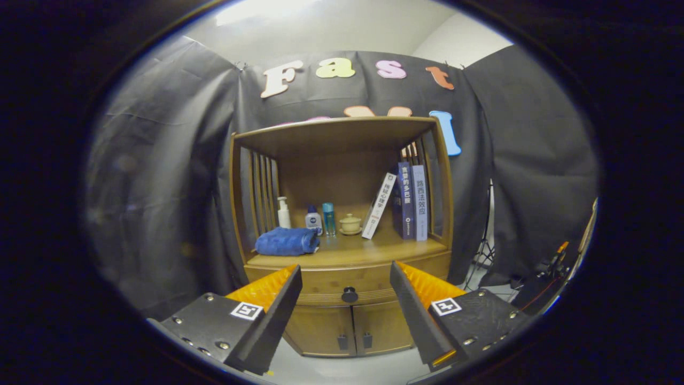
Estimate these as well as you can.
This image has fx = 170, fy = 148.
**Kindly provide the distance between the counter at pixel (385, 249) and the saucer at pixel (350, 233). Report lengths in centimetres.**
About 19.2cm

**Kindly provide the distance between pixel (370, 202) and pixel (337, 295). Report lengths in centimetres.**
About 45.9cm

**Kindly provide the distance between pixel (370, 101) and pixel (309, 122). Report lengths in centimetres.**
About 56.1cm

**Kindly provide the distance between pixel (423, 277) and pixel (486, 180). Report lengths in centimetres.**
About 111.0cm

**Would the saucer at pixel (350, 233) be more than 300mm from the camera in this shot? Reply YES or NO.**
YES

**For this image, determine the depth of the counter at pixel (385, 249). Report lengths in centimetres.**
About 45.8cm

